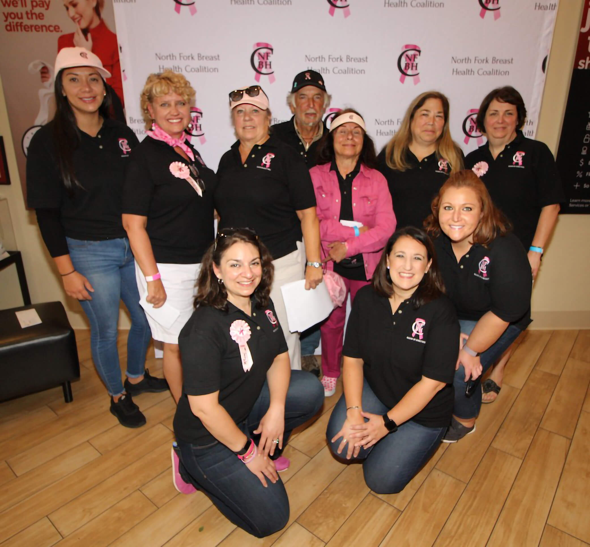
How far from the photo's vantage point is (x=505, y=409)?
8.35 feet

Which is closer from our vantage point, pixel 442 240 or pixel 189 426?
pixel 189 426

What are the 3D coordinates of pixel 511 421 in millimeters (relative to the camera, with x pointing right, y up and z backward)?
(1248, -854, -2445)

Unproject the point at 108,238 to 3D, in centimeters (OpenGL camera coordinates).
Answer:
(-94, 17, -215)

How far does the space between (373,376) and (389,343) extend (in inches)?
9.2

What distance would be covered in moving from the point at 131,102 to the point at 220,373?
7.26ft

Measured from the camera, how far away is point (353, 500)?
1940mm

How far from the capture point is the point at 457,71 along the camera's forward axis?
2855 millimetres

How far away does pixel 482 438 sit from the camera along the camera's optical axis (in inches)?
90.9

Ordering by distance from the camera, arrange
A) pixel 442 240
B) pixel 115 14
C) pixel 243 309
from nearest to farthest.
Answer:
pixel 243 309, pixel 442 240, pixel 115 14

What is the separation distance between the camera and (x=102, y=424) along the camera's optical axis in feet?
8.04

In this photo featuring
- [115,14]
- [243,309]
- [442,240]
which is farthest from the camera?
[115,14]

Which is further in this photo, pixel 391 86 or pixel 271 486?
pixel 391 86

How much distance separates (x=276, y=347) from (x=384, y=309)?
50 cm

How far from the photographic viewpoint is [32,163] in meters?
1.95

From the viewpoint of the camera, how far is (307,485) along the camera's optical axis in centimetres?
203

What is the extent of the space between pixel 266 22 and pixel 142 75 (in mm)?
901

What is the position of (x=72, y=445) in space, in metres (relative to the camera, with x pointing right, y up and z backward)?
(-1.19, -0.92, -2.28)

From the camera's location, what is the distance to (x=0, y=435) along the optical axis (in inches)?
92.9

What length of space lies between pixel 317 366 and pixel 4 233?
2579 millimetres

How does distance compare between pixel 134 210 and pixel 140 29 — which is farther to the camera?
pixel 140 29

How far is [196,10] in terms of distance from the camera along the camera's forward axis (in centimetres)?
277

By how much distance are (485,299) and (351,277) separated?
2.55 feet
